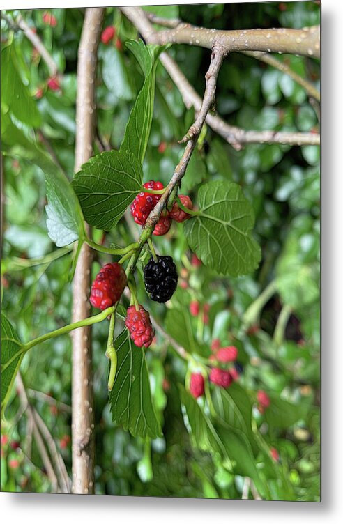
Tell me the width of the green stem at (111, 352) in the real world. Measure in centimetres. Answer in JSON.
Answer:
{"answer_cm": 0.4}
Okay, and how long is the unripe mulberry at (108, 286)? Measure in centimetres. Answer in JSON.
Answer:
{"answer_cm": 2.0}
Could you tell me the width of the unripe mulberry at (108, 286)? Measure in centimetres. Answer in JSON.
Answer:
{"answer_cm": 1.3}
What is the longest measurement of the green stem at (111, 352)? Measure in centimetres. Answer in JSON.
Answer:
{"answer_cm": 3.2}
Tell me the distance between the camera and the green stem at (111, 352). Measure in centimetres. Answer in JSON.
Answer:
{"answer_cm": 37.8}
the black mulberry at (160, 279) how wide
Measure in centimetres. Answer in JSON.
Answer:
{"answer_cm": 1.4}
